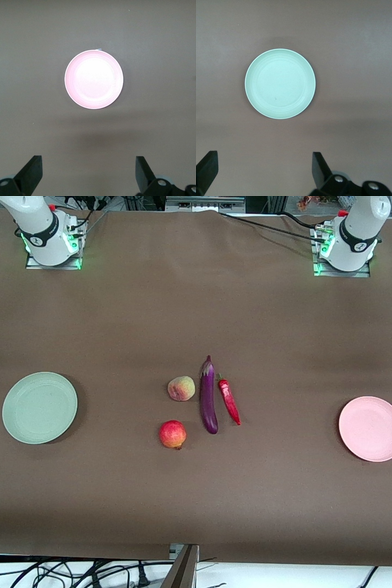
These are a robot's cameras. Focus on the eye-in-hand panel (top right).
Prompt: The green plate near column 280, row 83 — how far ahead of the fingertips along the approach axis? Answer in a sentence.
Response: Projected onto the approach axis, the distance from the fingertips to the green plate near column 280, row 83 comes to 37.5 cm.

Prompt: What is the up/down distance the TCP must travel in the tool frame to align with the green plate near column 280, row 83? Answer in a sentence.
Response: From the hand camera's perspective, the green plate near column 280, row 83 is offset from the gripper centerline by 6.2 cm up.

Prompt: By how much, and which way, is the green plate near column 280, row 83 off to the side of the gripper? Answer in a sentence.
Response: Relative to the jaws, the side-to-side position of the green plate near column 280, row 83 is 2.5 cm right.

